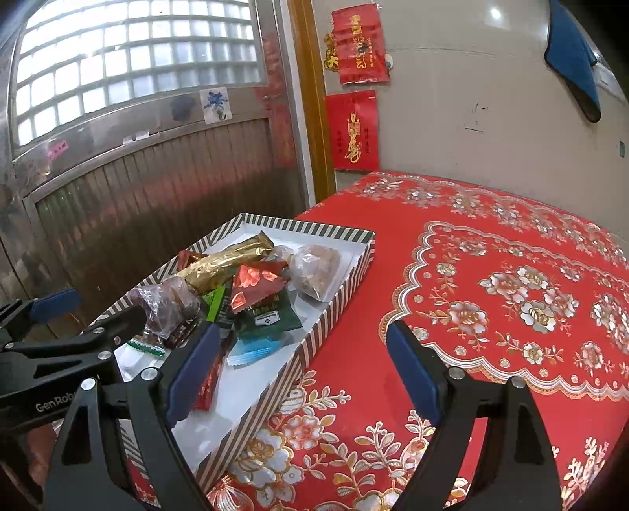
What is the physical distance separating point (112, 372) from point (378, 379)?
0.581 feet

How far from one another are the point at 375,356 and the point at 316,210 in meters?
0.32

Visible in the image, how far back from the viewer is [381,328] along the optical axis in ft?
0.69

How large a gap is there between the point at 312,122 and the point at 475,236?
0.58 meters

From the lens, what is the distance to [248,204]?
2.029 ft

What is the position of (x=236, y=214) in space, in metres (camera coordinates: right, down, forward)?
(-0.167, -0.111, 0.595)

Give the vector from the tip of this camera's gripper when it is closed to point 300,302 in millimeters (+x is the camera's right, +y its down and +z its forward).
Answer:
(-3, 10, 122)

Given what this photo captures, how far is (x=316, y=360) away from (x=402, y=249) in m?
0.20

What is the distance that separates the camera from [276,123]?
60.9cm

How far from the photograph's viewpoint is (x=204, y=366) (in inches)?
3.58

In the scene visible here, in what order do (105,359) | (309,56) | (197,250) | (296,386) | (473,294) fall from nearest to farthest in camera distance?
(105,359)
(296,386)
(473,294)
(197,250)
(309,56)

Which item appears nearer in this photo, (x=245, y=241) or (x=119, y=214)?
(x=245, y=241)

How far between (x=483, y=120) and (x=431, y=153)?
0.20m

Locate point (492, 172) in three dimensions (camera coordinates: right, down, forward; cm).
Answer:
(52.2, -23.3, 47.8)

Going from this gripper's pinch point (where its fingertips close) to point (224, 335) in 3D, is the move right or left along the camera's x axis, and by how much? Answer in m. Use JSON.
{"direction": "left", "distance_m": 0.066}

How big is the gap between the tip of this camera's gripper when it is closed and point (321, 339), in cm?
7.5

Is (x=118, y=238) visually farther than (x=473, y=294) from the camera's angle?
Yes

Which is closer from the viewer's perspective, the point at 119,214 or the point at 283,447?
the point at 283,447

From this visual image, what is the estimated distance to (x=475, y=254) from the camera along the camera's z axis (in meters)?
0.28

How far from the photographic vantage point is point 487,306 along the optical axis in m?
0.20

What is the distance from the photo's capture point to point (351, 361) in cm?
18.6

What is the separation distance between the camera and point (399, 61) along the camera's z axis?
47.3 cm

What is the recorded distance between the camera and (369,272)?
0.28 m

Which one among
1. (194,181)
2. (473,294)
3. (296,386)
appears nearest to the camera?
(296,386)

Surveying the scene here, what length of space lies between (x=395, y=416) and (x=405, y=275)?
0.17m

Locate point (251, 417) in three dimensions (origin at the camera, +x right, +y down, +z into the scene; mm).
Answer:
(-32, 101, 127)

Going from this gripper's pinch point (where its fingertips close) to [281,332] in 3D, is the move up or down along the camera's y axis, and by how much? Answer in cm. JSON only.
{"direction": "down", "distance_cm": 2.4}
